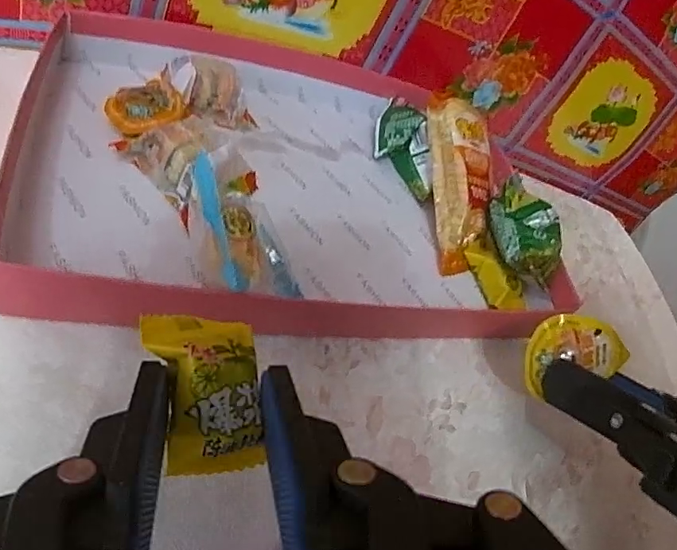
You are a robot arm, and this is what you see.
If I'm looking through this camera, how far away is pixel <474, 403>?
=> Roughly 218 millimeters from the viewpoint.
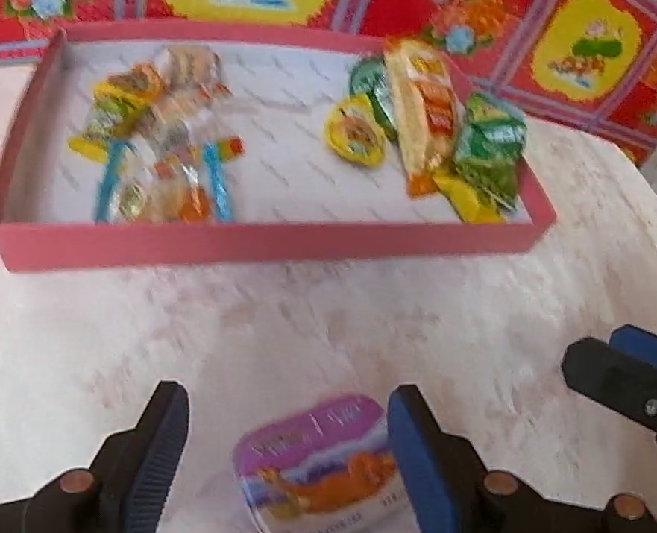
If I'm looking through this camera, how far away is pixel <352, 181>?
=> Roughly 254 millimeters from the viewpoint.
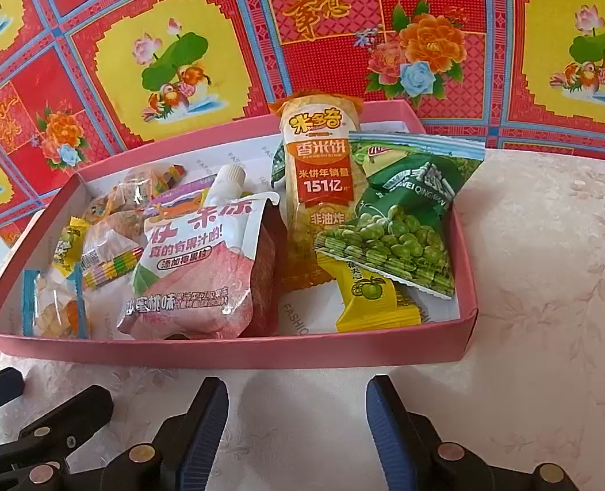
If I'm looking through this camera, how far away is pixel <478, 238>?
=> Roughly 164 millimeters from the viewpoint.
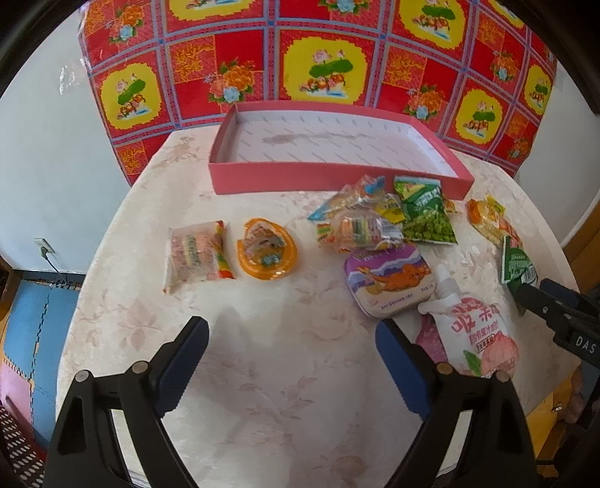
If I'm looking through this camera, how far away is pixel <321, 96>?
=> Roughly 267 millimeters from the viewpoint.
